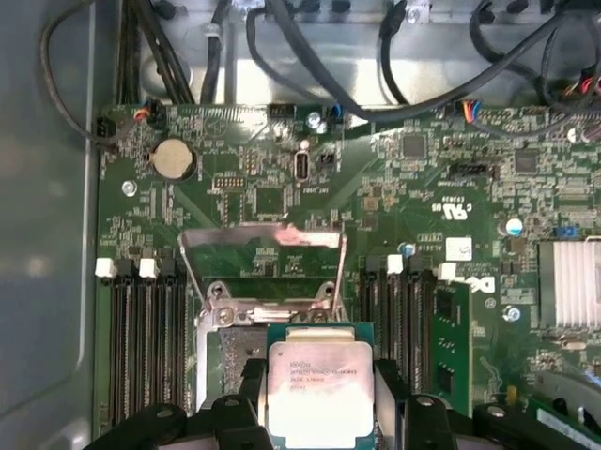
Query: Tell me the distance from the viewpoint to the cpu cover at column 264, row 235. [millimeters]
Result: 189 millimeters.
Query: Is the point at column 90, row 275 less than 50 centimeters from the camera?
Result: Yes.
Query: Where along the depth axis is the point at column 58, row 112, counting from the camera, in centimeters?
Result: 16.2 centimeters.
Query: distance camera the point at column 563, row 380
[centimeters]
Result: 14.8 centimeters.
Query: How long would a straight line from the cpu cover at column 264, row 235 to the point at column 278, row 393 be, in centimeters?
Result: 7.5 centimeters.
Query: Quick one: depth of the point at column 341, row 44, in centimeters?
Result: 20.8 centimeters.
